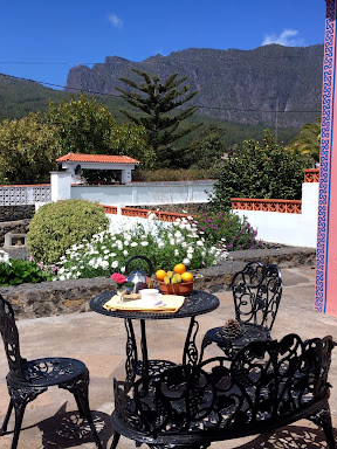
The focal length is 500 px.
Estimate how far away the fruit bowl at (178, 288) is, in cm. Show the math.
Endpoints: (159, 288), (193, 288)
True span ≈ 25.7 cm
Span in pixels = 193 - 159 = 34 px
Distance = focal length * true span / span in pixels = 500 * 25.7 / 34 = 377.9 cm
